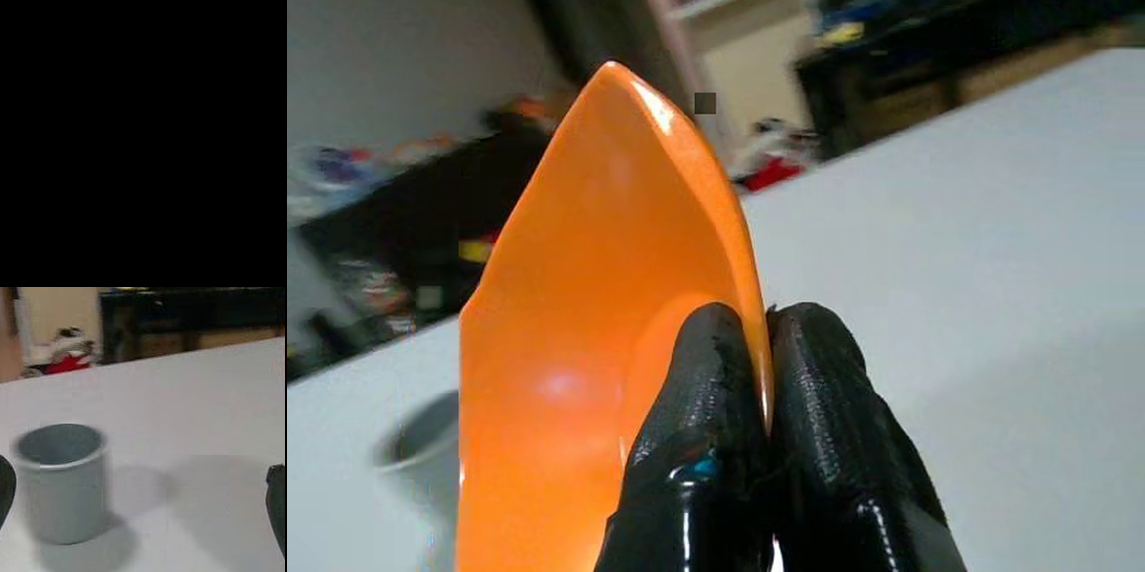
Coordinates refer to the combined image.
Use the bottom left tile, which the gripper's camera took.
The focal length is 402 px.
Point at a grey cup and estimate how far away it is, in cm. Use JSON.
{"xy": [62, 481], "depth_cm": 29.0}
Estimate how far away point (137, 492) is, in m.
0.380
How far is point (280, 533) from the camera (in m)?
0.097
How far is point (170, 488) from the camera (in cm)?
38.4
